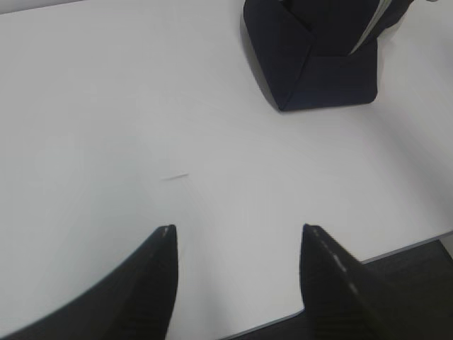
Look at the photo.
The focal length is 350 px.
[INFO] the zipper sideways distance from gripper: Right by 154 mm
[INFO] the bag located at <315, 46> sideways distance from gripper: Right by 94 mm
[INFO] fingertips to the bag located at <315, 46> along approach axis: 312 mm
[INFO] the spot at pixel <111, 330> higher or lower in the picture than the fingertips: Lower
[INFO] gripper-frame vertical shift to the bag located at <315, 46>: Up by 52 mm
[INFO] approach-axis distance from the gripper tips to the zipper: 299 mm
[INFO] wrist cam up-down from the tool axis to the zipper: Up by 85 mm
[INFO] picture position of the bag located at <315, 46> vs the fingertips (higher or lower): Higher
